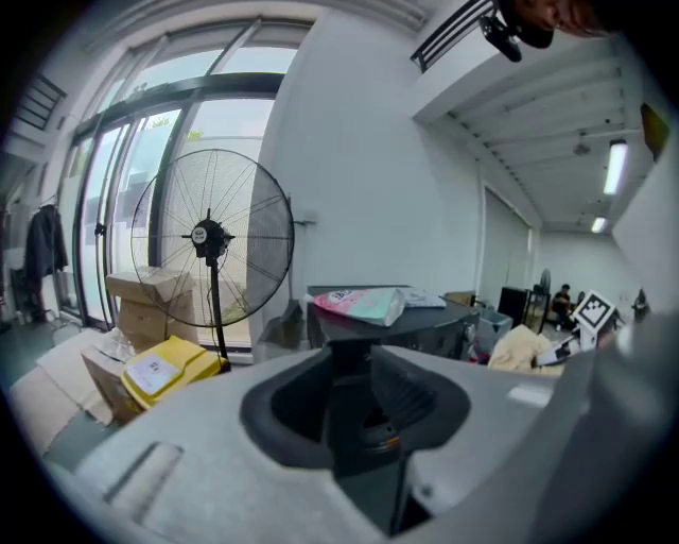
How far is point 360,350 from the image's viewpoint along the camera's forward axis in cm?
31.7

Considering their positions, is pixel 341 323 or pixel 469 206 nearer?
pixel 341 323

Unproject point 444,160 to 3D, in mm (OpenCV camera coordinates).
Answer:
(968, -1067, 1263)

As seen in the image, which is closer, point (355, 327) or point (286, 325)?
point (355, 327)

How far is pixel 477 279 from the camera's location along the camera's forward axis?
1.574m

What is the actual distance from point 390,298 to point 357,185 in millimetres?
920

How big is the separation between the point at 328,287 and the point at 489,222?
229.7 cm

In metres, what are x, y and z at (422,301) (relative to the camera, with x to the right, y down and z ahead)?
(0.281, 0.120, 0.548)

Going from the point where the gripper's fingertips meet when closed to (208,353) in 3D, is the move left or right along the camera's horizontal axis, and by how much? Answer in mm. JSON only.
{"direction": "left", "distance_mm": 611}

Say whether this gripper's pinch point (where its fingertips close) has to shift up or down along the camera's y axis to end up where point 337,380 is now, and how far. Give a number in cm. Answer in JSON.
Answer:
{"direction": "down", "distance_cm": 19.5}

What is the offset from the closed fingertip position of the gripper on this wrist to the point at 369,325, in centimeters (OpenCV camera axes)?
(5.0, 8.6, 26.6)

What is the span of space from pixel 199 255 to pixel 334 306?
2.064 feet

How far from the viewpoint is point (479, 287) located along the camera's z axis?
157.7cm

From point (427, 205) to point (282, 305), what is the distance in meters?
1.373

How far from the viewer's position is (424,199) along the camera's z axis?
1.227m

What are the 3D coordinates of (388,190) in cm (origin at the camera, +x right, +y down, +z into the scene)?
(32.1, -58.6, 111.4)

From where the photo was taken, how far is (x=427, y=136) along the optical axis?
3.843ft

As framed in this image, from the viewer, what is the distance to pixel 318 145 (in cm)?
91.4

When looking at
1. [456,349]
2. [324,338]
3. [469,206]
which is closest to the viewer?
[324,338]

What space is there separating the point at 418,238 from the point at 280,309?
46.20 inches

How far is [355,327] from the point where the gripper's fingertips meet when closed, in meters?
0.267

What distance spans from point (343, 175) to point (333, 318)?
962 millimetres

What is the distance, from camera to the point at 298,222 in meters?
0.943

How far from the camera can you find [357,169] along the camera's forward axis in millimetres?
1020

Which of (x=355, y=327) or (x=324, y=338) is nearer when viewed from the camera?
(x=324, y=338)

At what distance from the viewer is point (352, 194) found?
103.7 cm

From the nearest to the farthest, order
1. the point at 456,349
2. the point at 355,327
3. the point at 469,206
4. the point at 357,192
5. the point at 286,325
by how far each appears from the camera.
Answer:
the point at 355,327, the point at 456,349, the point at 286,325, the point at 357,192, the point at 469,206
